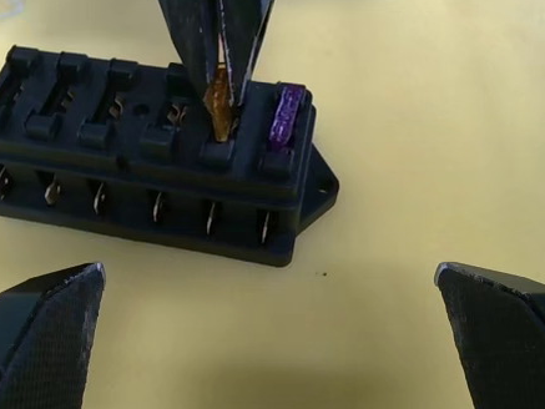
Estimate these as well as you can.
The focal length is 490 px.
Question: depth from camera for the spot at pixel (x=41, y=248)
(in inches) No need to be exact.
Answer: 5 in

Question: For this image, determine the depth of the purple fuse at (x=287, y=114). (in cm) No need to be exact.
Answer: 12 cm

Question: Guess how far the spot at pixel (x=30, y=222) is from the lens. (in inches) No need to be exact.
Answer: 6 in

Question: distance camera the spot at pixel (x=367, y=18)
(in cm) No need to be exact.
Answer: 20 cm

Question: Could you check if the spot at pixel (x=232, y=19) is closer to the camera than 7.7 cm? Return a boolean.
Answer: false

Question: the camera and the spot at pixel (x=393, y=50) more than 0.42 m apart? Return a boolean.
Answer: false

